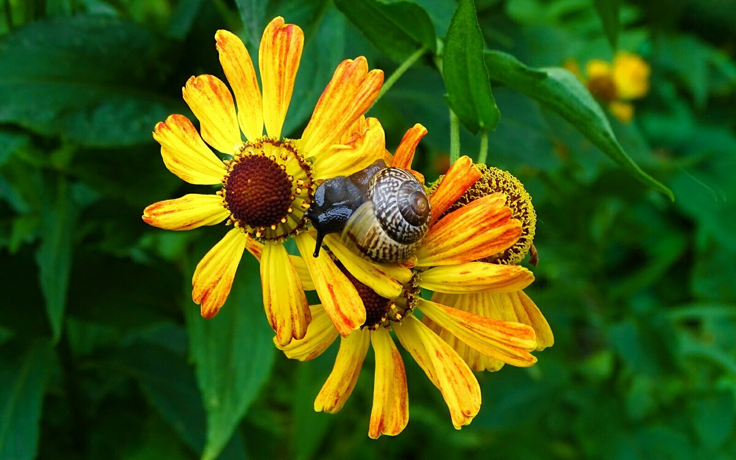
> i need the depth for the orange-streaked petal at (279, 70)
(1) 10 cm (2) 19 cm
2
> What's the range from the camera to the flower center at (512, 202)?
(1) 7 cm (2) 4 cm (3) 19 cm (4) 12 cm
3
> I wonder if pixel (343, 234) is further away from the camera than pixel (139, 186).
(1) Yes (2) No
2
